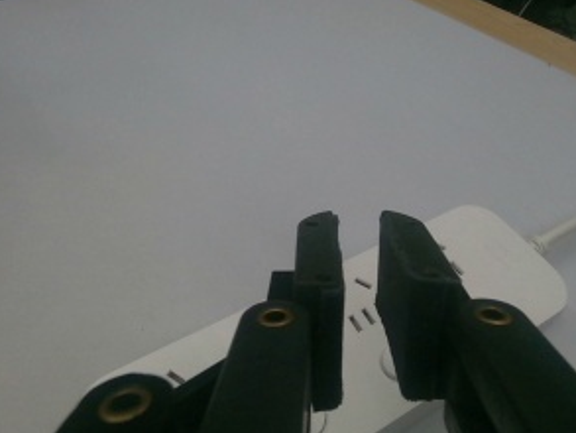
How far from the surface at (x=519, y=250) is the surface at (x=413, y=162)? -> 103 mm
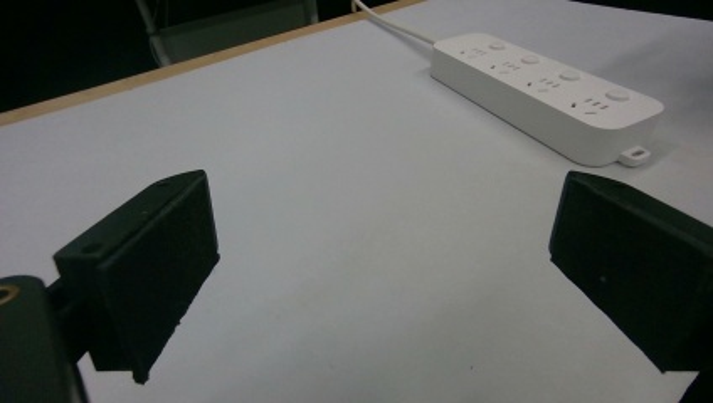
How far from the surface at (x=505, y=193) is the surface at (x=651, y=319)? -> 184 mm
